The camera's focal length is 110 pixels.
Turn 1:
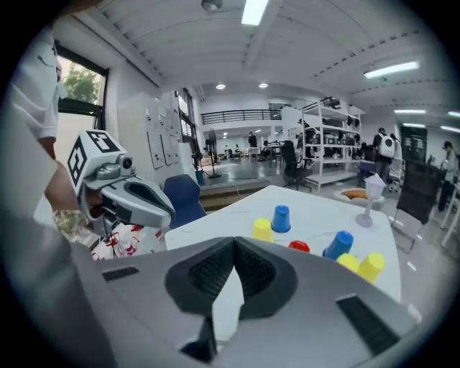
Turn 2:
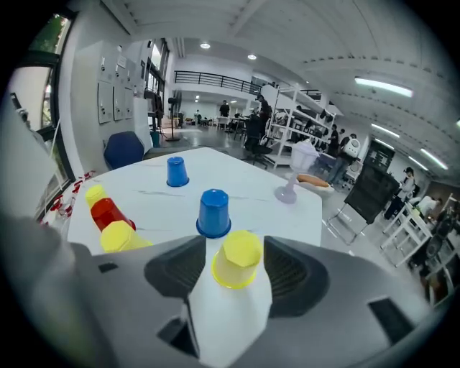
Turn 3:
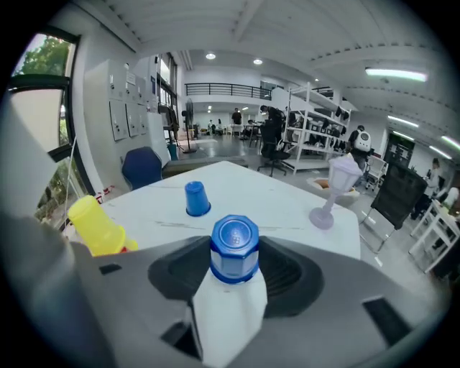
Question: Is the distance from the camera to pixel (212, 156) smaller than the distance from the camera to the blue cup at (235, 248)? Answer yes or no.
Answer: No.

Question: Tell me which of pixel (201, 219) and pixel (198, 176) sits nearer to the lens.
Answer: Pixel (201, 219).

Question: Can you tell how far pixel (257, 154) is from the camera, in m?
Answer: Around 2.97 metres.

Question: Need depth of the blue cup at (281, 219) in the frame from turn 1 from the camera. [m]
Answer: Around 0.33 metres.

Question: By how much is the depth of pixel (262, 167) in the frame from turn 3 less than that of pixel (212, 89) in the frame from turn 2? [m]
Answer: 1.86 metres.

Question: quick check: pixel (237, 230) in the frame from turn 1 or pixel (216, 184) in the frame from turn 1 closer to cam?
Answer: Pixel (237, 230) in the frame from turn 1.

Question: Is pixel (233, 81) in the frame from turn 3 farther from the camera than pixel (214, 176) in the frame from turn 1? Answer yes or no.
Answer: Yes.

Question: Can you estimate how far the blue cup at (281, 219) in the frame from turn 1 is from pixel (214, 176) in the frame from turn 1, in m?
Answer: Around 3.14 metres.

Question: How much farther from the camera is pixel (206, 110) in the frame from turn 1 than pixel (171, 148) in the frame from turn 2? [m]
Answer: 2.68 metres.

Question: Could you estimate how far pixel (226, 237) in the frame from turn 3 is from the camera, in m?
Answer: Around 0.09 metres.

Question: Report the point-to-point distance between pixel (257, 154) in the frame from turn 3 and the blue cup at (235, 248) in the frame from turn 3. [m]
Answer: Around 3.08 metres.

